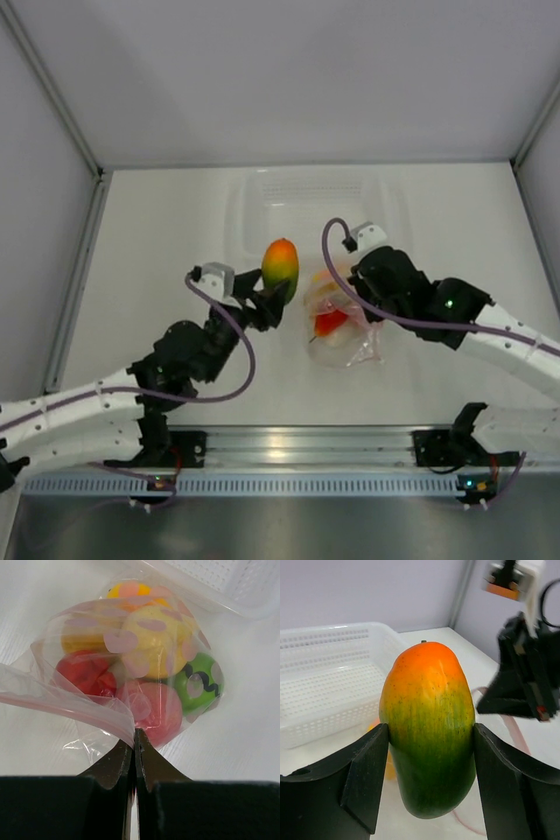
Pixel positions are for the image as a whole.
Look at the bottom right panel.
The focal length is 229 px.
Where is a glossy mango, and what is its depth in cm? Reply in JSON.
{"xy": [427, 723], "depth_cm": 13.0}
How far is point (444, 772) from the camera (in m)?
0.134
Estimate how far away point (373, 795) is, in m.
0.109
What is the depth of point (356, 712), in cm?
40.9
